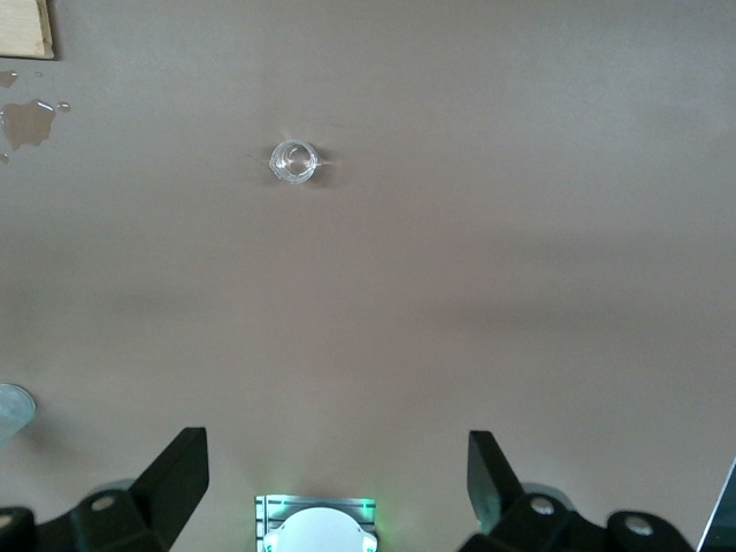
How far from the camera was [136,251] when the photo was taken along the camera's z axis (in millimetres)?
591

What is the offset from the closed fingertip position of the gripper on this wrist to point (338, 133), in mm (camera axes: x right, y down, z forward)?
(-29, -238, 385)

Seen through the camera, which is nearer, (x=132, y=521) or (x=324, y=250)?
(x=132, y=521)

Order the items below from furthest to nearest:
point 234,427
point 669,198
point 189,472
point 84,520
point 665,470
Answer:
1. point 665,470
2. point 234,427
3. point 669,198
4. point 189,472
5. point 84,520

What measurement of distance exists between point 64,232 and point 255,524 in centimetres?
54.5

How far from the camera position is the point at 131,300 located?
613 millimetres

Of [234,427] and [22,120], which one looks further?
[234,427]

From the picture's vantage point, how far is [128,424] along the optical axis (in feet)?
2.220

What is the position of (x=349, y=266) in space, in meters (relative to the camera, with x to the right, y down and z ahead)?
(-0.029, -0.016, 0.603)

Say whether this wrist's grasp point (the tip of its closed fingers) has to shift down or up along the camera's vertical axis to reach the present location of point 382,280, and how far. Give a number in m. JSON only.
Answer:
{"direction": "up", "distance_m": 0.057}

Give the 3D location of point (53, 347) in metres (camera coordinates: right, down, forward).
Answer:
(-0.456, 0.100, 0.633)

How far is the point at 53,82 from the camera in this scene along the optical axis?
524mm

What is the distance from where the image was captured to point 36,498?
71.7 centimetres

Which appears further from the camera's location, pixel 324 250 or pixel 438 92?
pixel 324 250

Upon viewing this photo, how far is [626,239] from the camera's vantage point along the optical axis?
59.9 centimetres

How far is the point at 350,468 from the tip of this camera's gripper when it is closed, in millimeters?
601

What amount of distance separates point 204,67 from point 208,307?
30.7 centimetres

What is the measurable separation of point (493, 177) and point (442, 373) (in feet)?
0.947

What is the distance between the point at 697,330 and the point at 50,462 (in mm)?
1009

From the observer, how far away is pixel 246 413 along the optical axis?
0.674m

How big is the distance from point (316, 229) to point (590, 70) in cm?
38.8

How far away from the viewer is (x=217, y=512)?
2.409 feet

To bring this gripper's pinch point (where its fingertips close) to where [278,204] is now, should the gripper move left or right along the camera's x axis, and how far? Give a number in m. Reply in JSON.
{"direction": "left", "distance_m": 0.108}

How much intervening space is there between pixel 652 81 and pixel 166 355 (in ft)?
2.419

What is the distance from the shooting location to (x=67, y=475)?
0.705 m

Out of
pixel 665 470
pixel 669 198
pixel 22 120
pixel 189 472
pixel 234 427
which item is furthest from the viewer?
pixel 665 470

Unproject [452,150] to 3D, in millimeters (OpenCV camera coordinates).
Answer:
(103, -161, 558)
